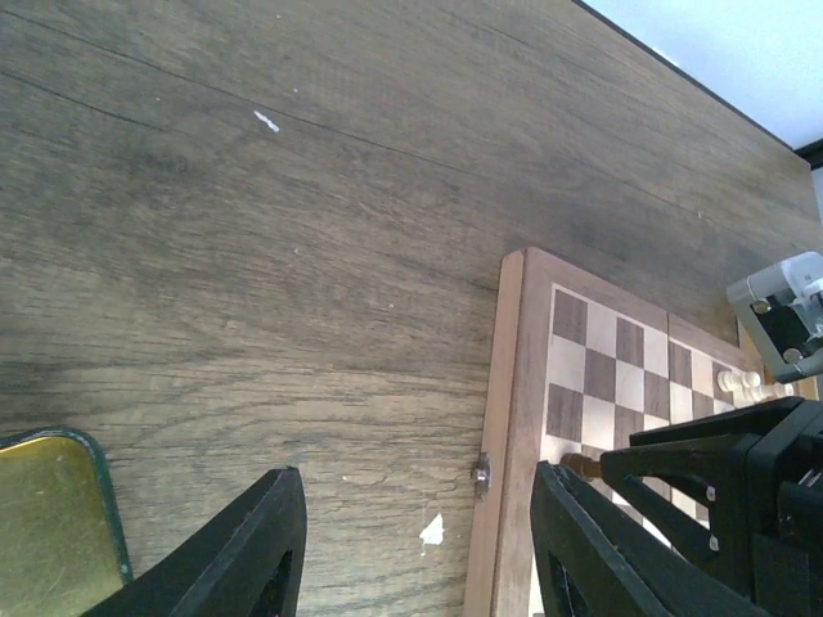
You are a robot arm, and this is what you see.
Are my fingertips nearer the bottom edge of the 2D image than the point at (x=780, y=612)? no
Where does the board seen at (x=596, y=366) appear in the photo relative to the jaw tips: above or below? above
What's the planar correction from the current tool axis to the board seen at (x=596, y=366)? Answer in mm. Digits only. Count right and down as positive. 115, 97
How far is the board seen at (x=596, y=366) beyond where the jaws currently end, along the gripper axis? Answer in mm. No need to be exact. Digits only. 210
